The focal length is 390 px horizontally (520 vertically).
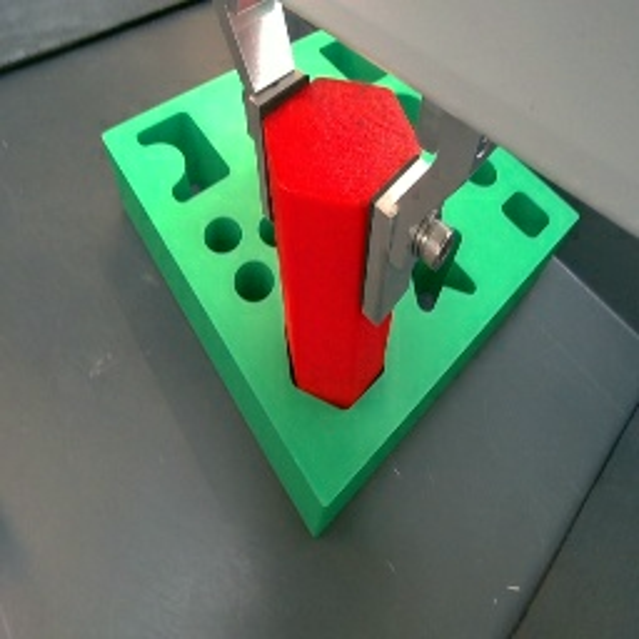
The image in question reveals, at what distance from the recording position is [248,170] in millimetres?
252

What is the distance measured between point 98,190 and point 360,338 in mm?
247

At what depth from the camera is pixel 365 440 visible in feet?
0.594

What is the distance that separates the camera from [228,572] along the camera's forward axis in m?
0.197

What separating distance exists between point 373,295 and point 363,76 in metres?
0.258

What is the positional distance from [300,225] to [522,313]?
0.738 feet

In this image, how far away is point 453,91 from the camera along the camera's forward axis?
0.074m

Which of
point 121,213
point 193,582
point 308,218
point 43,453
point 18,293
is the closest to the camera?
point 308,218

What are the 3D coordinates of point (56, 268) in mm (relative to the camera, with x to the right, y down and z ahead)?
(-177, -27, 267)

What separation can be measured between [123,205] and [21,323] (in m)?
0.090

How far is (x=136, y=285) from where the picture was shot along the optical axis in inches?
10.49

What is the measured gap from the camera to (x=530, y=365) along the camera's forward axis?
10.46 inches

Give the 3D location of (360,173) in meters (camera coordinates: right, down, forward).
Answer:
(0.015, -0.034, 0.120)

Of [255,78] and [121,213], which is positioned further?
[121,213]

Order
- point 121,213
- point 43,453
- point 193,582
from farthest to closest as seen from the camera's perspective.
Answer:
1. point 121,213
2. point 43,453
3. point 193,582

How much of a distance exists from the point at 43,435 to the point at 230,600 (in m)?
0.127

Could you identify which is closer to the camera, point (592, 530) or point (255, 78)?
point (255, 78)

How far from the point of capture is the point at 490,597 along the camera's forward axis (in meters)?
0.203

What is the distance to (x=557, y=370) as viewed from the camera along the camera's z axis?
0.266 metres

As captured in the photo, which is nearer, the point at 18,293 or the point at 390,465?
the point at 390,465

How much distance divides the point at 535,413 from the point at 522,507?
0.050 m

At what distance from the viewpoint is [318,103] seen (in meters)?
0.138

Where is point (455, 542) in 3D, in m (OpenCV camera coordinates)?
(0.079, 0.092, 0.213)
